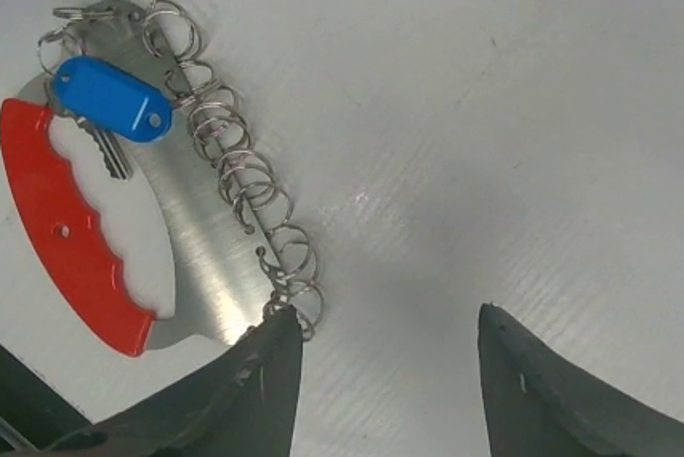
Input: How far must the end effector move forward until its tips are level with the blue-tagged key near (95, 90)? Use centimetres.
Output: 12.2 centimetres
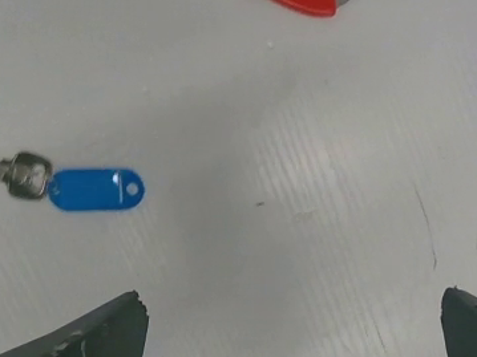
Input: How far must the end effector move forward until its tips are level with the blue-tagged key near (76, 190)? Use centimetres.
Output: 10.8 centimetres
